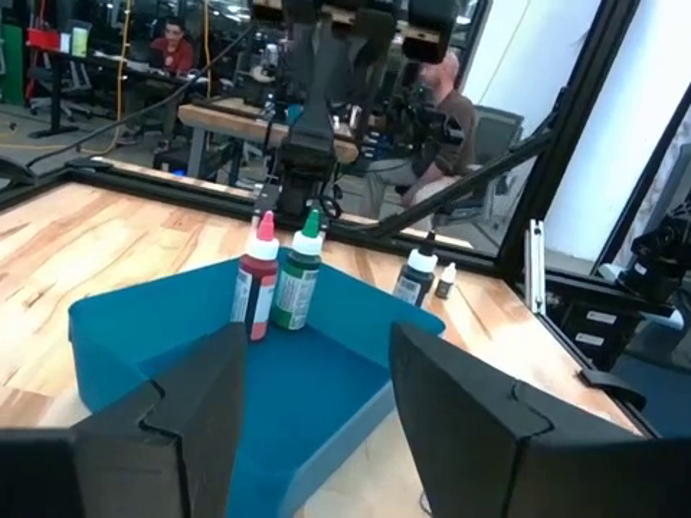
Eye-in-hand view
Of the tray and the white cap at (422, 261), the one farther from the camera is the white cap.
The bottle at (303, 258) has a depth from the camera of 44 cm.
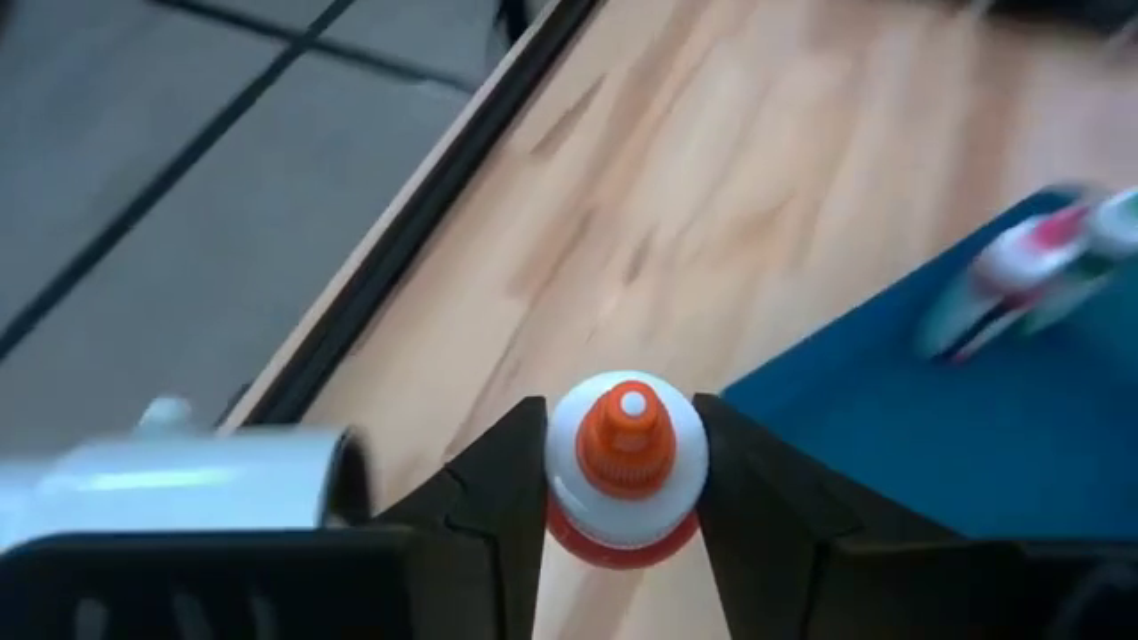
The red-capped food coloring bottle at (626, 441) has a depth from the camera of 8 cm.
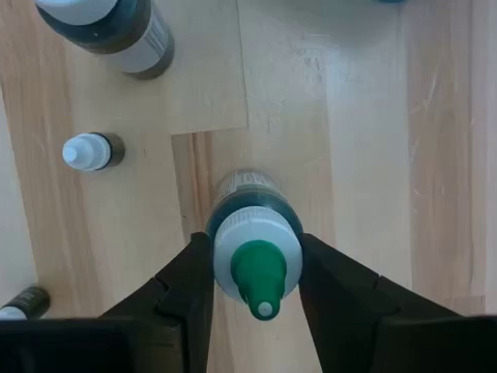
The green cap has a depth from the camera of 9 cm.
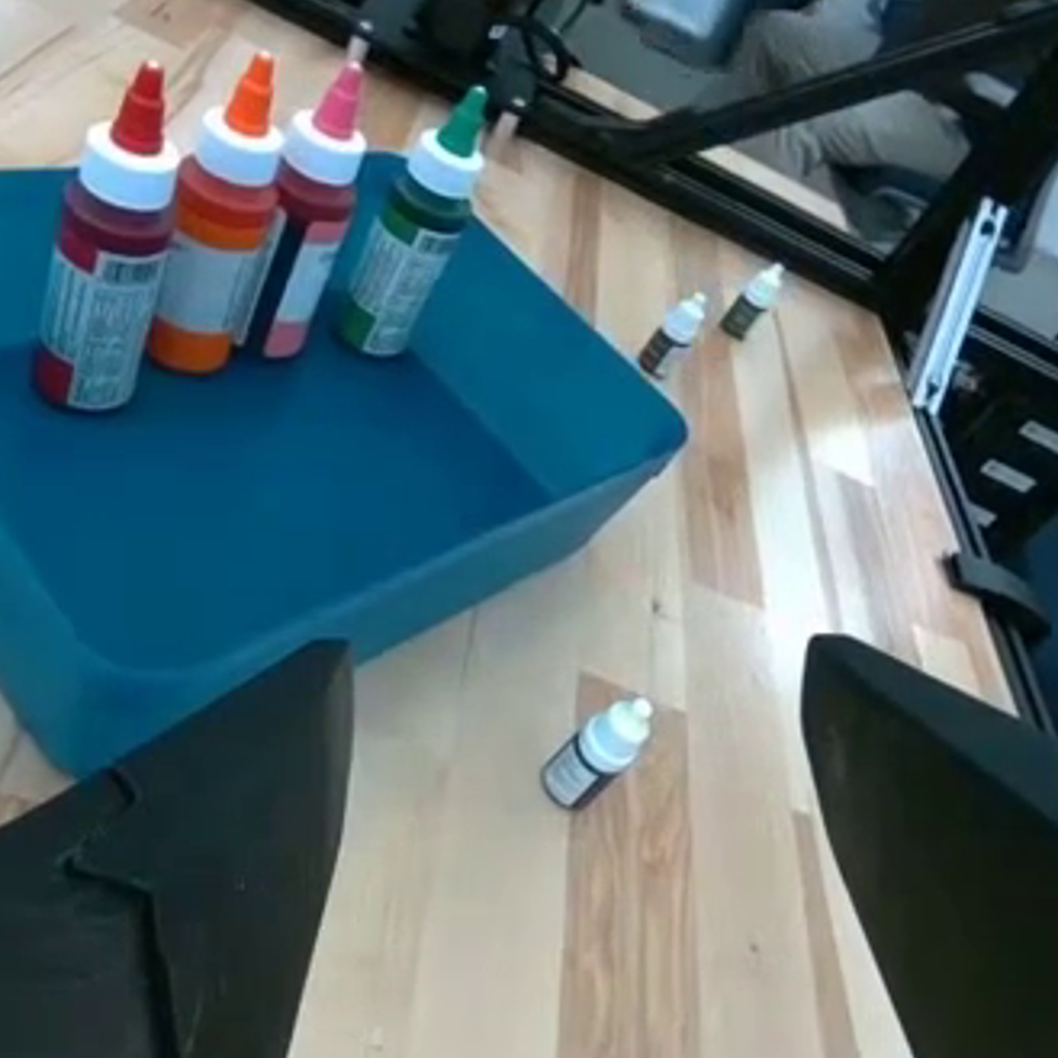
The red-capped bottle at (94, 300) has a depth from the camera of 33 cm.
